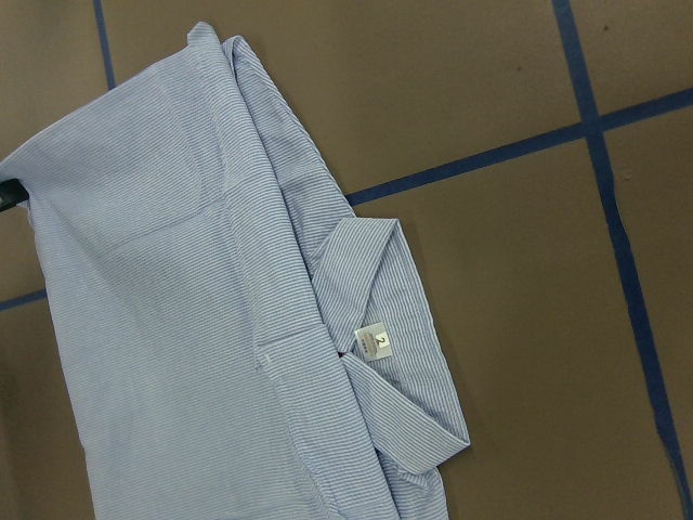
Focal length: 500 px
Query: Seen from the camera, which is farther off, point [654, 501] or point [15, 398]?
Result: point [15, 398]
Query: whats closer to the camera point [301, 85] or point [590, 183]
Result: point [590, 183]
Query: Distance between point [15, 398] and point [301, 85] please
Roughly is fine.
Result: 47 cm
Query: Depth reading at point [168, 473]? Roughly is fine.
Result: 45 cm
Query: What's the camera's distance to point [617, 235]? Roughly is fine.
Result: 31 cm
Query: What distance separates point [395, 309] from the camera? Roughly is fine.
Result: 37 cm
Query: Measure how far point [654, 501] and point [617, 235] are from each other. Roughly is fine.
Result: 16 cm
